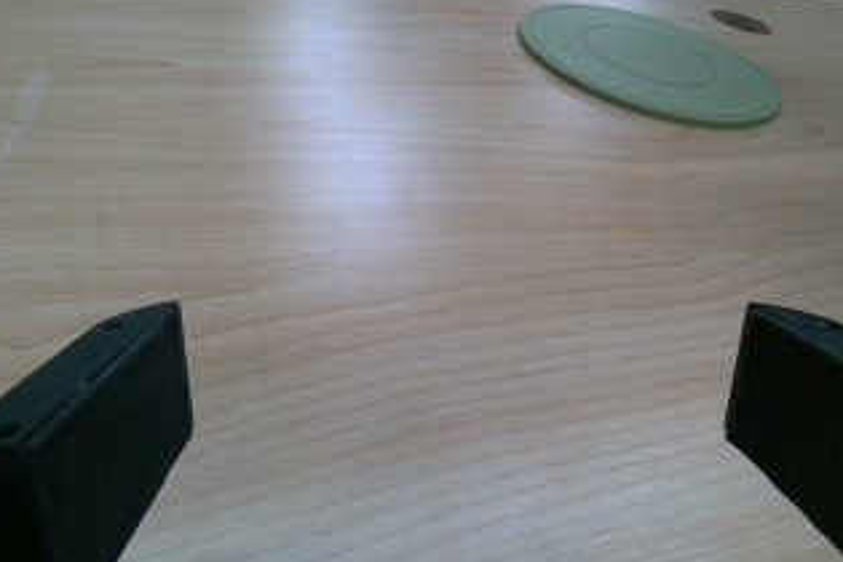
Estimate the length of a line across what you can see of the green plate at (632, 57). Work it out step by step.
Actual size ≈ 15.4 cm
Edge pixels: (523, 23), (777, 108)
Size in pixels = √((777 − 523)² + (108 − 23)²) = 268 px
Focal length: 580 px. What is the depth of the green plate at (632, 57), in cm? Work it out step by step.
Distance from the camera = focal length × actual size / size in pixels = 580 × 15.4 / 268 = 33.3 cm
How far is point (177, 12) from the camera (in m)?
0.298
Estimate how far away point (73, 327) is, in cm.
15.1
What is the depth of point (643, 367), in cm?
17.3
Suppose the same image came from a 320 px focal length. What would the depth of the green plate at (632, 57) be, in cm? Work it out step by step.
Distance from the camera = focal length × actual size / size in pixels = 320 × 15.4 / 268 = 18.4 cm
